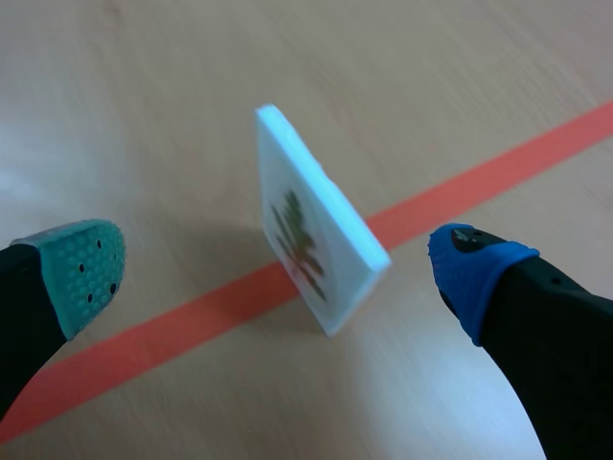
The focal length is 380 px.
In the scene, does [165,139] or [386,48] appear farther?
[386,48]

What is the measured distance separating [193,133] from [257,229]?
0.07m

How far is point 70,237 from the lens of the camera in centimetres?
9.2

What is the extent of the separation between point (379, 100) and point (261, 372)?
170 millimetres

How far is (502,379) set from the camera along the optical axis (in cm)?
16.9

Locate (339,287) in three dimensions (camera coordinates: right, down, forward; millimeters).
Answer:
(8, 19, 117)

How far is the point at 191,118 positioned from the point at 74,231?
143 mm

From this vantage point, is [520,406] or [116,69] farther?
[116,69]

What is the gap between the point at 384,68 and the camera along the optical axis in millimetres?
242

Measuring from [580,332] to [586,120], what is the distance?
0.755ft

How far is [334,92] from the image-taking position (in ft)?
0.76

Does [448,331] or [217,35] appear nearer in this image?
[448,331]

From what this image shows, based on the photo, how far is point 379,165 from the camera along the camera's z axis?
212mm

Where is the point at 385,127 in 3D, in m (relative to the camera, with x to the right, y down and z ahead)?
(0.043, -0.060, 0.223)

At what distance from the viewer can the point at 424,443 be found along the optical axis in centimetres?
15.7

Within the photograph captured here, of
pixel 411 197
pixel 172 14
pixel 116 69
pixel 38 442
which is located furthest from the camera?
pixel 172 14

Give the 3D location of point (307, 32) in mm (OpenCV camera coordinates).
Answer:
(-3, -133, 253)

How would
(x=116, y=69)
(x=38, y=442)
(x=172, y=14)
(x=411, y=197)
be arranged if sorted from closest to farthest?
(x=38, y=442)
(x=411, y=197)
(x=116, y=69)
(x=172, y=14)

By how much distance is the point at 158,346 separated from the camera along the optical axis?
0.17 m

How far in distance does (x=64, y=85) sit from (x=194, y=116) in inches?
3.31

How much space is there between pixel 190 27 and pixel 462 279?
9.67 inches

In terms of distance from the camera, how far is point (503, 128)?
0.23 metres

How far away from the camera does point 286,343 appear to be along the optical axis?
171 millimetres
